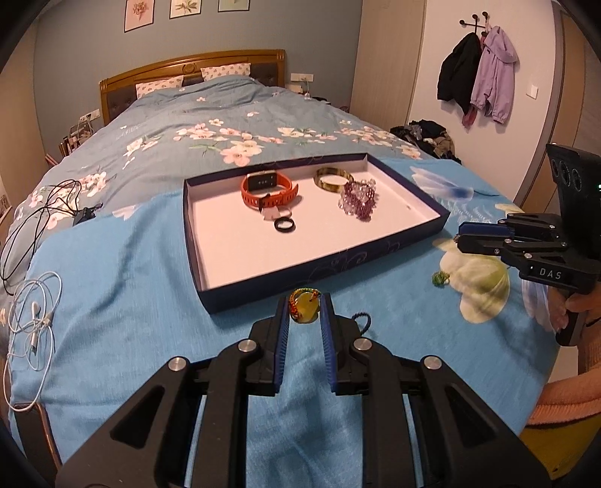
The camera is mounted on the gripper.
Input: How far is the tray near column 262, row 287 from me, looking through this camera? Reply in plain English.
Output: The camera is 17.5 centimetres from the tray near column 262, row 287.
Input: Find the distance between the bed near column 112, row 270 and the camera. Reply in plain English.
Output: Approximately 17.6 centimetres.
Input: Looking at this photo, what's the depth of the point at column 186, row 291? Reply in plain English.
Output: 18.1 centimetres or so.
